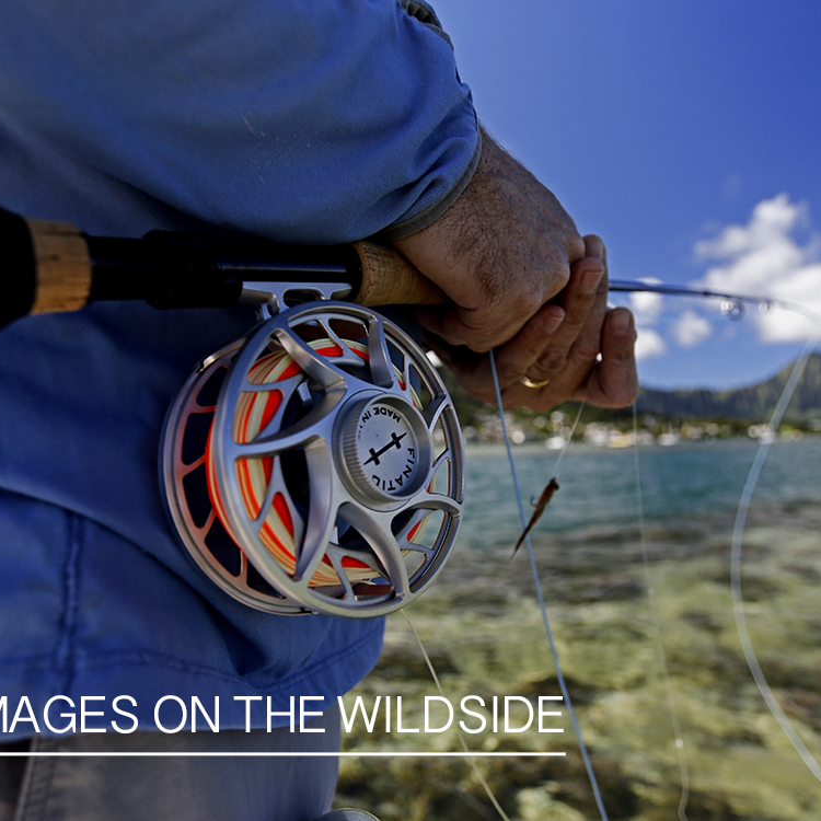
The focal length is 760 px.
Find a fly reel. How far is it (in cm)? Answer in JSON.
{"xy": [318, 464], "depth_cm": 24.3}
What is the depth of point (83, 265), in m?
0.20
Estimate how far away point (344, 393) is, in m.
0.25
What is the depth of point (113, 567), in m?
0.22
